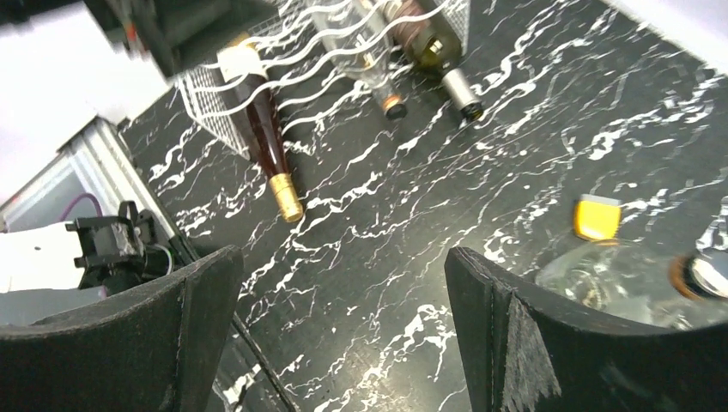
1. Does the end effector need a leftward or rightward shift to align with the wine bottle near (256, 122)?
I'm going with left.
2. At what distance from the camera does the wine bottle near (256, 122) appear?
Looks like 20.8 inches.
